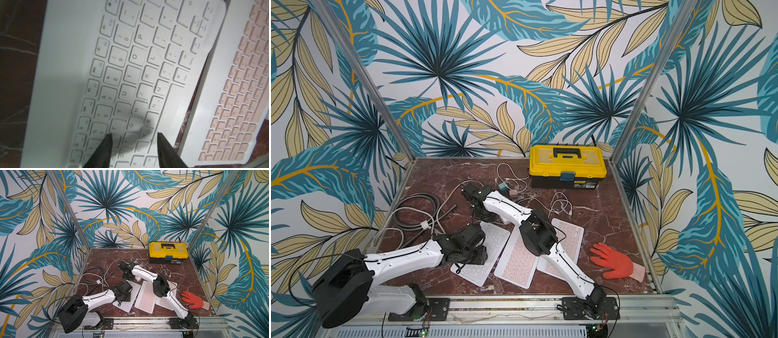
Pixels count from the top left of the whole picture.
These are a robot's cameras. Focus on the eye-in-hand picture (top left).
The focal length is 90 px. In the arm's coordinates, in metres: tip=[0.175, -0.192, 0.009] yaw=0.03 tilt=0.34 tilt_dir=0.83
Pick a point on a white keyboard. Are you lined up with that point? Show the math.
White keyboard: at (131, 72)
Spot straight below the gripper: (134, 136)
Offset right in the image ≈ -0.002 m
Offset up in the image ≈ 0.061 m
Image right, in the arm's axes = (cos(yaw), sin(yaw)) = (cos(0.03), sin(0.03)) = (1.000, 0.030)
Image up, in the arm's axes = (-sin(yaw), cos(yaw)) = (-0.030, 1.000)
Move = offset right × image right + offset up × image up = -0.002 × (1.000, 0.030) + 0.061 × (-0.030, 1.000) = (-0.004, 0.061) m
Goal = tip + move = (0.175, -0.192) + (-0.004, 0.061) = (0.171, -0.131) m
Distance to move = √((-0.004)² + 0.061²) = 0.061 m
Lined up (within 0.02 m)? 0.061 ≥ 0.02, so no
